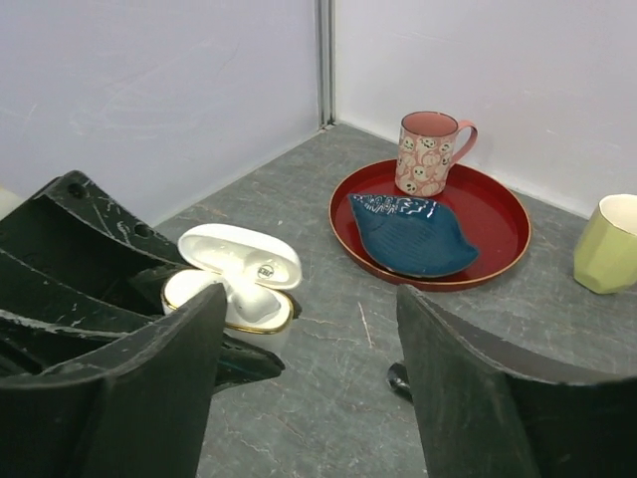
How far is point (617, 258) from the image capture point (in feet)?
1.477

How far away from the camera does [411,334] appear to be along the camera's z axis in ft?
0.420

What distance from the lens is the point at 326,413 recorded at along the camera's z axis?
1.336 feet

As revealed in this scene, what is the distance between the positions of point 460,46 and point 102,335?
0.697 m

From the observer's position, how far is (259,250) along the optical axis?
6.21 inches

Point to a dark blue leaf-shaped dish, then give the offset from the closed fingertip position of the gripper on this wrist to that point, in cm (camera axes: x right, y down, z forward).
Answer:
[413, 234], offset (14.4, -2.8, 42.1)

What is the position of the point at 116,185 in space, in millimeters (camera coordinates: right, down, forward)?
(-330, -89, 640)

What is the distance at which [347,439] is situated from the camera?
387 mm

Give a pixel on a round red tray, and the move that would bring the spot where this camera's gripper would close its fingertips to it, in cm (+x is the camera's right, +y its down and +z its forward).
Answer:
[498,213], offset (29.6, -6.3, 47.9)

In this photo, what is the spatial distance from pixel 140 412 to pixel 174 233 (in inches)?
23.02

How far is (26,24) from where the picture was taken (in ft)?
1.529

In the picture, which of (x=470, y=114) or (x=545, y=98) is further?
(x=470, y=114)

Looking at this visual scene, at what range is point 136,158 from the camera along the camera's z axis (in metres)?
0.644

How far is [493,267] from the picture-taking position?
543mm

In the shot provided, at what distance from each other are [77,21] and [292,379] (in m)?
0.528

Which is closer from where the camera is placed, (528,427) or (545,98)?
(528,427)

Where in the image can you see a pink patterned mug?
(428,151)

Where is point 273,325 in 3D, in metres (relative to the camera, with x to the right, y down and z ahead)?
(-0.017, 0.033, 0.152)

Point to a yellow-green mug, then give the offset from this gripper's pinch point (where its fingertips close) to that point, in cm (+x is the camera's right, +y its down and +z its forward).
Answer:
(609,244), offset (34.4, -1.5, 30.0)

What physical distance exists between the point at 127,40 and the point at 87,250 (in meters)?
0.502

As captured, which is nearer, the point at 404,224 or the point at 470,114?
the point at 404,224
